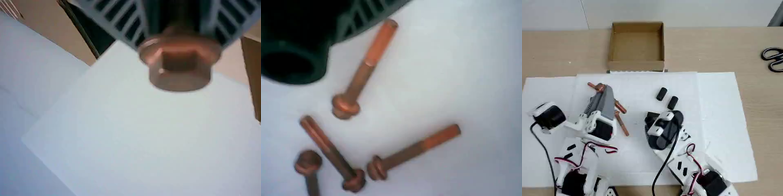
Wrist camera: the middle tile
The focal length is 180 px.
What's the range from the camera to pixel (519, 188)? 0.220 metres
